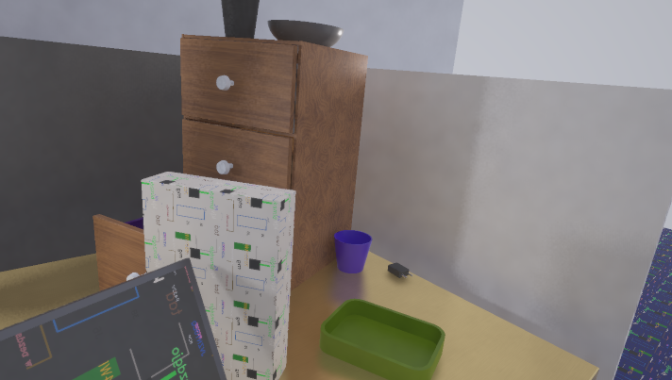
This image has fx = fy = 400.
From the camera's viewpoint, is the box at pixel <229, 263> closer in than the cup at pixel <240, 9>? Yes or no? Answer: Yes
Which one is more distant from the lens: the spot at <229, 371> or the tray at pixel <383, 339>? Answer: The tray at pixel <383, 339>
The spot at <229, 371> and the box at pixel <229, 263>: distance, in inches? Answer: 6.6 in
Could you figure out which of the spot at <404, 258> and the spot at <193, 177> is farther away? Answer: The spot at <404, 258>
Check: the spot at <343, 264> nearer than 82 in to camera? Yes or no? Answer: Yes
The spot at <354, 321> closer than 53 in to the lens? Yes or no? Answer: Yes
